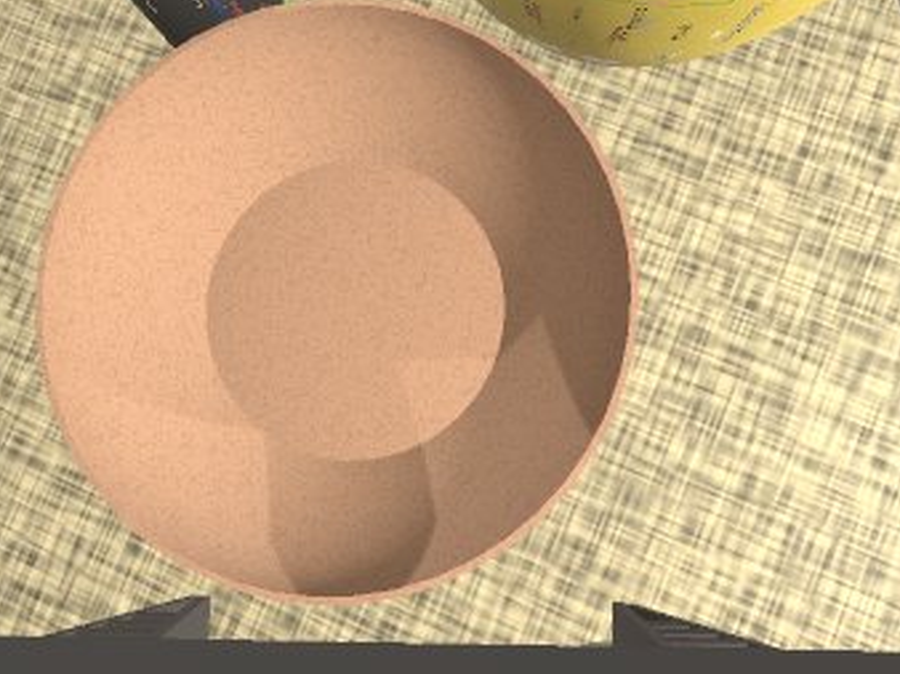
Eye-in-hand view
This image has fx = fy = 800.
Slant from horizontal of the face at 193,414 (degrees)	41
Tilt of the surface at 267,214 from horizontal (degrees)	0
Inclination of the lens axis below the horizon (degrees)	84
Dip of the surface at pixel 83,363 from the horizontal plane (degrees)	63
